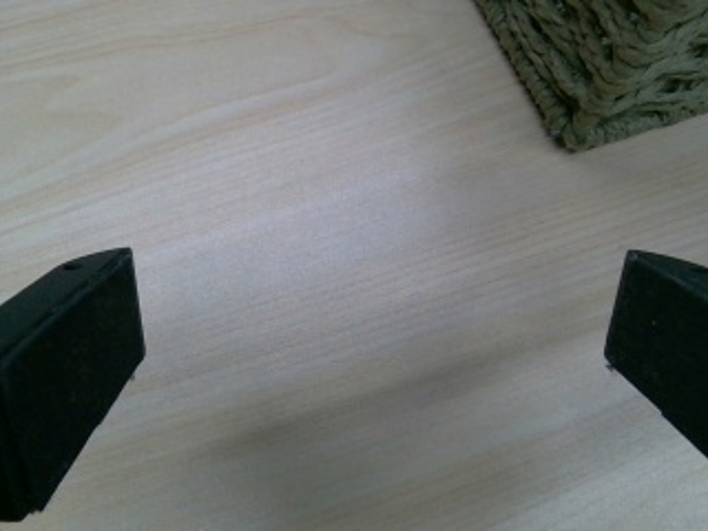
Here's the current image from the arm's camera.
what is the distance from camera to point [133, 445] minus the distance to point [76, 392]
Options: 1.0 centimeters | 4.9 centimeters | 2.2 centimeters
4.9 centimeters
what is the distance from camera to point [625, 209] minus the distance to point [76, 467]
Options: 9.7 centimeters | 1.1 centimeters | 4.7 centimeters | 2.3 centimeters
2.3 centimeters
What's the camera depth reading for point [622, 507]?
Options: 7.1 centimeters | 11.6 centimeters | 19.0 centimeters | 31.0 centimeters
11.6 centimeters
If you measured straight from point [76, 392] to point [76, 467] with a ruler, what would you get?
Options: 3.1 centimeters | 1.5 centimeters | 6.4 centimeters | 13.3 centimeters
6.4 centimeters
How far back from the lens is point [660, 505]?
Options: 11.6 centimeters | 7.8 centimeters
11.6 centimeters
